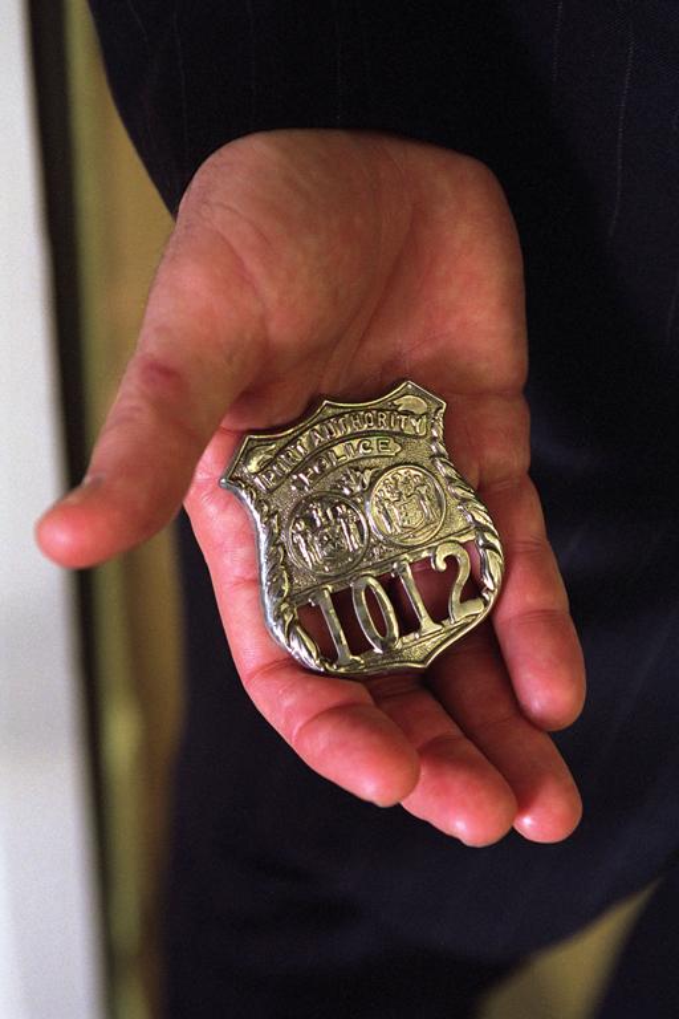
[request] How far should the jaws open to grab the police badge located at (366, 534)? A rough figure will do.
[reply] 63 mm
